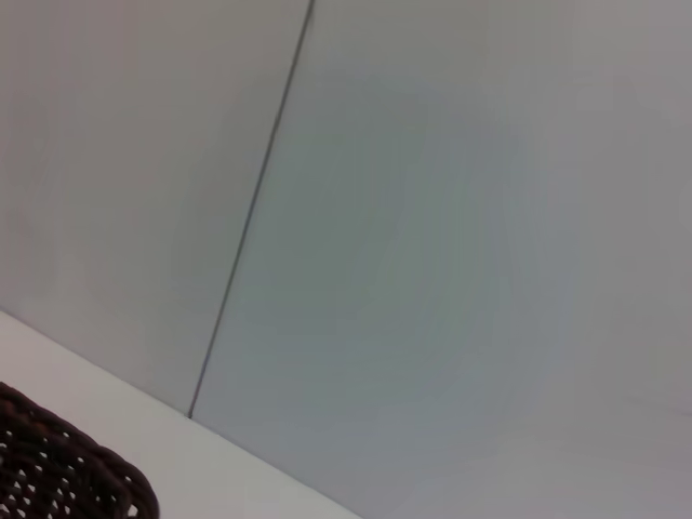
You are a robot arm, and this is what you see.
<question>Give an estimate of the distance between point (268,431) and the black basket near (65,469). (in mm)</question>
<answer>259</answer>
<question>please estimate depth for the black basket near (65,469)
(in mm)</question>
<answer>274</answer>
<question>What's the camera's distance to point (329,231)? (in mm)</question>
<answer>489</answer>
